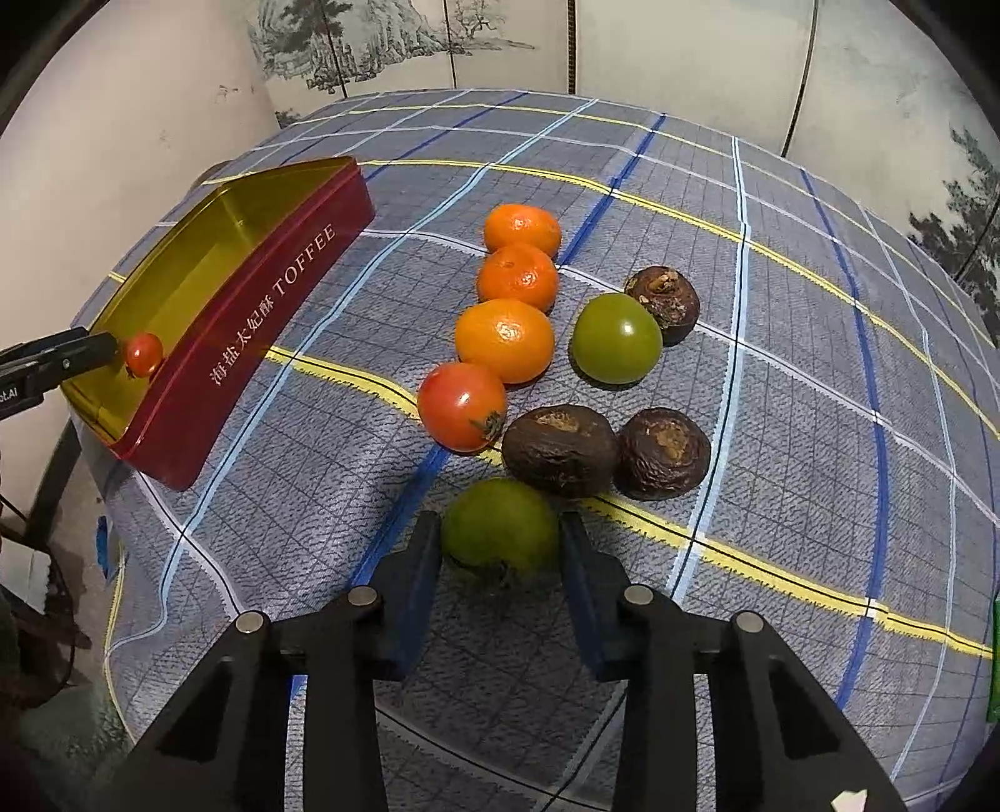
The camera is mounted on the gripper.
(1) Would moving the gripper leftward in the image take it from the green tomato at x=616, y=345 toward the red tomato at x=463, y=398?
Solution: Yes
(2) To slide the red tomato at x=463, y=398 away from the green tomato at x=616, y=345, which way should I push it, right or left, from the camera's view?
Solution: Left
